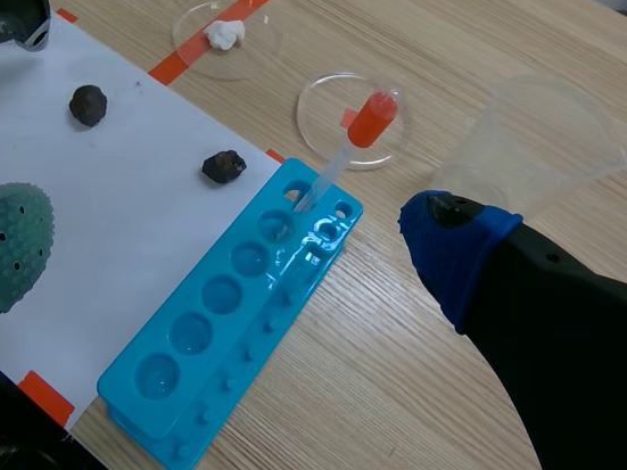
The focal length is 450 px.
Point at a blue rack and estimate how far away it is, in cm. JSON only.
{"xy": [173, 387], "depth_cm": 19.1}
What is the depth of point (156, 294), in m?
0.28
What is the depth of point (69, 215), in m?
0.29
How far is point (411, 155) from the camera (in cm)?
35.1
